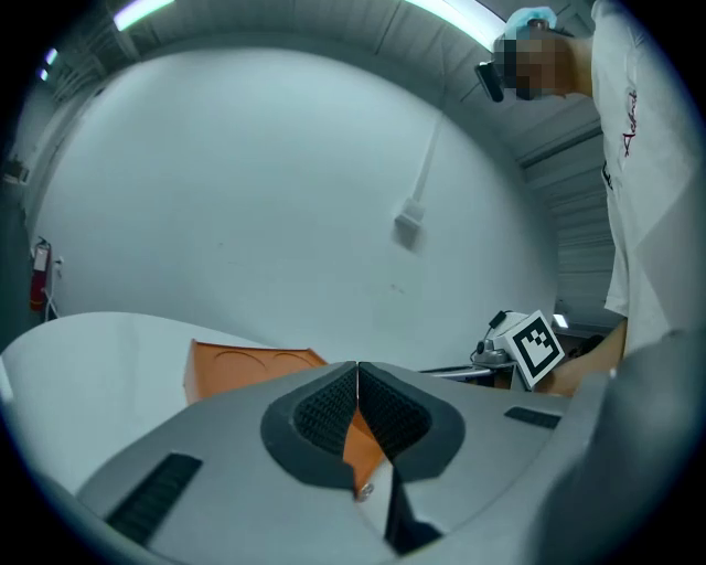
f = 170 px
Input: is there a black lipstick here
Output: No
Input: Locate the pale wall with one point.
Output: (277, 198)
